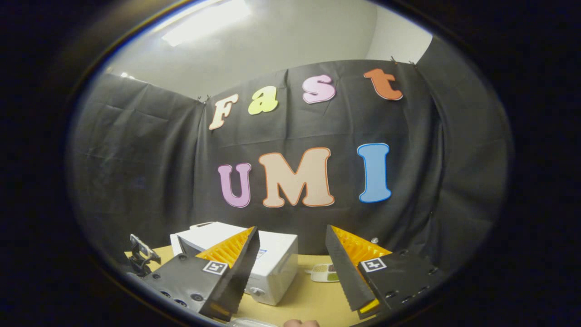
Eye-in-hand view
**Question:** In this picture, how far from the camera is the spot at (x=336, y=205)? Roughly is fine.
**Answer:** 0.63 meters

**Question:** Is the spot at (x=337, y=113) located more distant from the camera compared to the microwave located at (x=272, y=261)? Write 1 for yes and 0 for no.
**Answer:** 1

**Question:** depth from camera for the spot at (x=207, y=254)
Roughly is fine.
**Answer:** 0.08 meters

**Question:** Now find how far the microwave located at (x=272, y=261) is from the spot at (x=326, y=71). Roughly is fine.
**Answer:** 1.03 meters

